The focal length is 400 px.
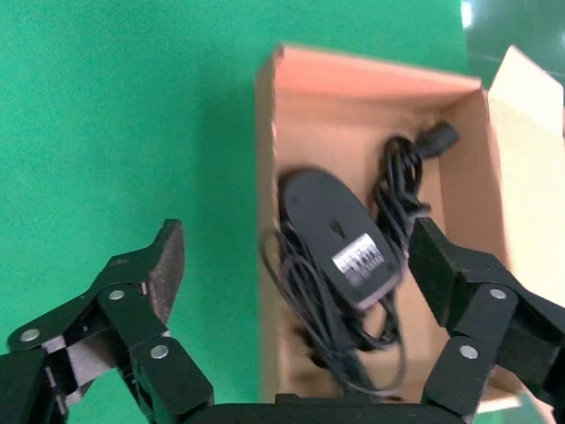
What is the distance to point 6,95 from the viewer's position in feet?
0.793

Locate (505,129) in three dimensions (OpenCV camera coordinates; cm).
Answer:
(19.1, -7.0, 34.5)

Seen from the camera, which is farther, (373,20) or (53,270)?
(373,20)

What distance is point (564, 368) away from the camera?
94 millimetres

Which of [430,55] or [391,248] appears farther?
[430,55]

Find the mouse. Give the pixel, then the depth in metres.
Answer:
[338,238], 0.277 metres

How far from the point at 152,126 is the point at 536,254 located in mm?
358

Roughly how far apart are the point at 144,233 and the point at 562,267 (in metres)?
0.392

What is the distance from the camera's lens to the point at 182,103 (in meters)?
0.283

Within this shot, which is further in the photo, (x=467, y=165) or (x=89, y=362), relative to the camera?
(x=467, y=165)

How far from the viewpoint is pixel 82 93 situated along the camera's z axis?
259 mm

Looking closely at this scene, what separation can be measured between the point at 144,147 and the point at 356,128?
169 mm

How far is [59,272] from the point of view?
9.27 inches

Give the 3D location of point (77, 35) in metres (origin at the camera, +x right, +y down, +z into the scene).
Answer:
(-0.138, -0.118, 0.264)

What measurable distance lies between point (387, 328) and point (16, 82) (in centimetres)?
29.7

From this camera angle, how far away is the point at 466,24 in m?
0.410

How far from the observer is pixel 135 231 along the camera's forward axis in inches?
10.06

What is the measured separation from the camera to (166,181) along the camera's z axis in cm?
26.9
